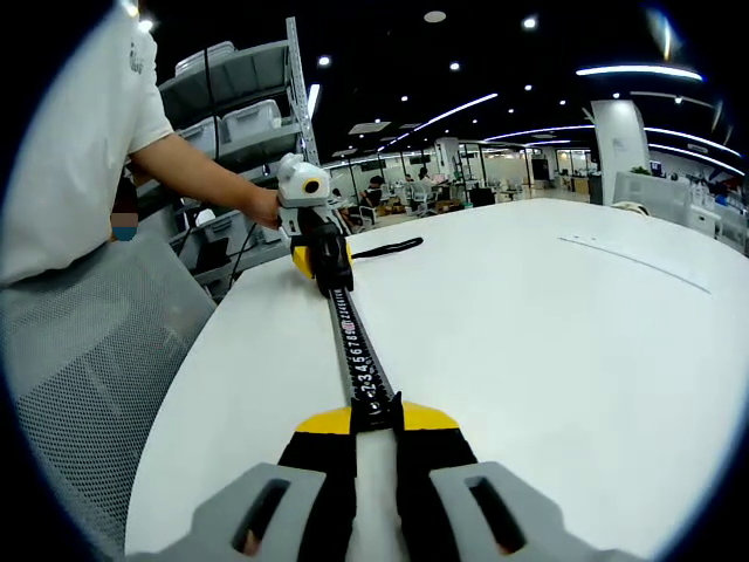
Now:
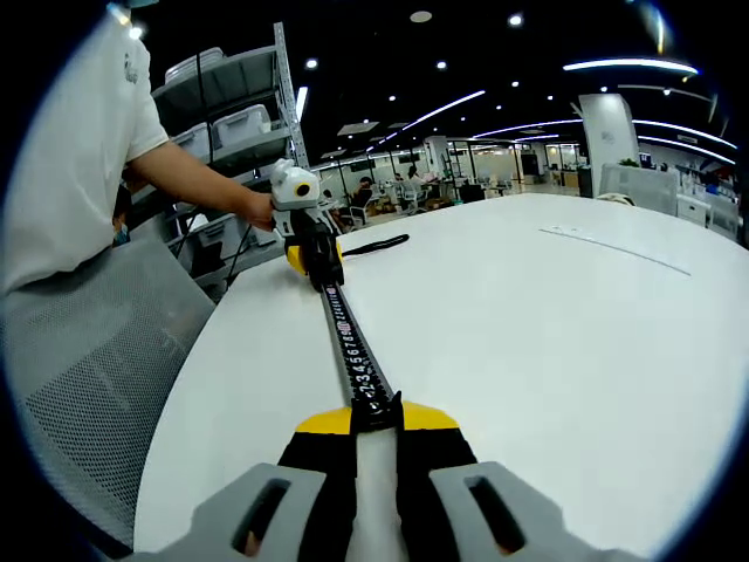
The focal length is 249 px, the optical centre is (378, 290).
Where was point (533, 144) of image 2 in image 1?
[544, 149]
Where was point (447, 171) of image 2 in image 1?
[458, 173]
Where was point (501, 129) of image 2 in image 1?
[513, 132]
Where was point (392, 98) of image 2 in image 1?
[404, 99]
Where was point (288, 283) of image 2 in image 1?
[294, 283]
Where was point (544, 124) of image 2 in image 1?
[556, 129]
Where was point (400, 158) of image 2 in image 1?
[411, 159]
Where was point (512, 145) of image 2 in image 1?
[523, 149]
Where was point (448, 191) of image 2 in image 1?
[459, 193]
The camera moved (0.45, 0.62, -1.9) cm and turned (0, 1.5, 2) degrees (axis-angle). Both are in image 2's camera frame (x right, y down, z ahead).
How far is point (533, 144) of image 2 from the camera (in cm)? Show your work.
Same point in image 1: (544, 149)
Lens distortion: too large to triangulate
Estimated depth: about 464.6 cm
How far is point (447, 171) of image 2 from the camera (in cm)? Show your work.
Same point in image 1: (458, 173)
Lens distortion: too large to triangulate
Estimated depth: about 507.5 cm
